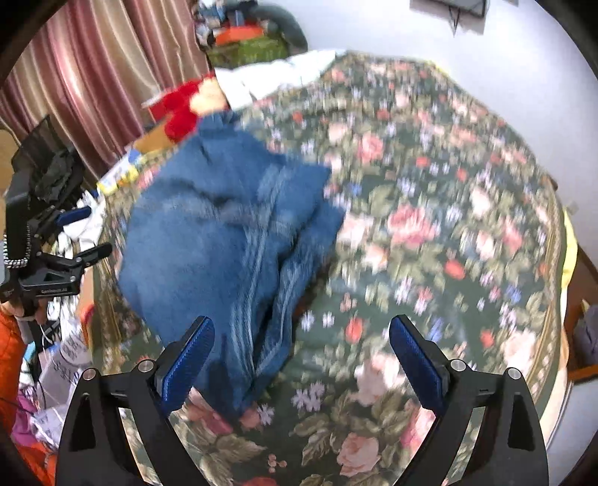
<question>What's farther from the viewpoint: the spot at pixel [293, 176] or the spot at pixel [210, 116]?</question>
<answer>The spot at pixel [210, 116] is more distant.</answer>
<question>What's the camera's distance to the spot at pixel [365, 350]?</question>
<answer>The spot at pixel [365, 350] sits about 7.1 in away.</answer>
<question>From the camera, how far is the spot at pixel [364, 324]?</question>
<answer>The spot at pixel [364, 324] sits about 7.7 in away.</answer>
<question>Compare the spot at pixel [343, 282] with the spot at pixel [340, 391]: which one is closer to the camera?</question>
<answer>Pretty sure it's the spot at pixel [340, 391].</answer>
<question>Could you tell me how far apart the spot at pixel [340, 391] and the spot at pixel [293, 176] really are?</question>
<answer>Roughly 7.6 in.</answer>
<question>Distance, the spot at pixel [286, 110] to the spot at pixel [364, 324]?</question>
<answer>Estimated: 16.2 in.</answer>
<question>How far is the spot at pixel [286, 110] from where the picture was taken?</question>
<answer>Looks like 15.6 in.</answer>
